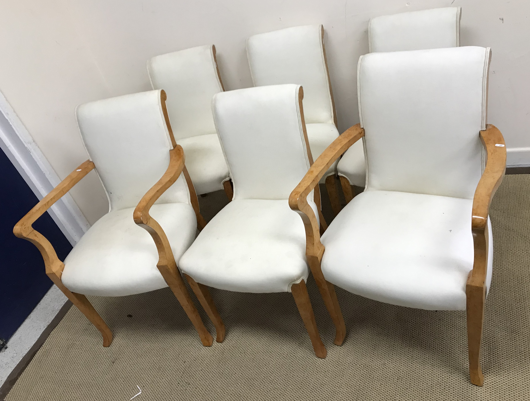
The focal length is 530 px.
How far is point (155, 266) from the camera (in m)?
1.92
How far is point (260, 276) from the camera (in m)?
1.74
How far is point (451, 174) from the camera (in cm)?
178.6
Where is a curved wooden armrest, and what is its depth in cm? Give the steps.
Position in the image: (486, 197)
Endpoints: (474, 284), (496, 127)
Size in the image = √((496 - 474)² + (284 - 127)²) = 159 px
Actual size ≈ 44.1 cm
Depth = focal length × actual size / size in the image = 530 × 44.1 / 159 = 147.0 cm
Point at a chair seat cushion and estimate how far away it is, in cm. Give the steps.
Position in the image: (403, 249)
Endpoints: (321, 241), (492, 257)
Size in the image = √((492 - 321)² + (257 - 241)²) = 172 px
Actual size ≈ 52.6 cm
Depth = focal length × actual size / size in the image = 530 × 52.6 / 172 = 162.1 cm
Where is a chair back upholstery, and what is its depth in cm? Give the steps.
Position in the image: (424, 119)
Endpoints: (423, 192), (426, 50)
Size in the image = √((426 - 423)² + (192 - 50)²) = 142 px
Actual size ≈ 47.1 cm
Depth = focal length × actual size / size in the image = 530 × 47.1 / 142 = 175.8 cm
